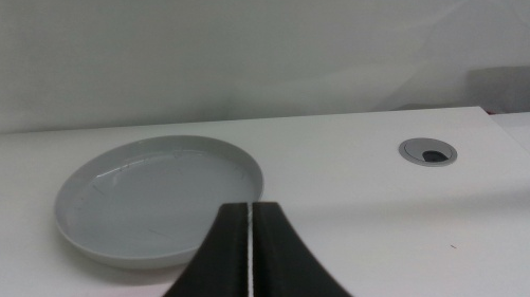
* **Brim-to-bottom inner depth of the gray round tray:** 0.5 inches
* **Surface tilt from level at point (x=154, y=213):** 2 deg
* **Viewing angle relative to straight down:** 62 deg
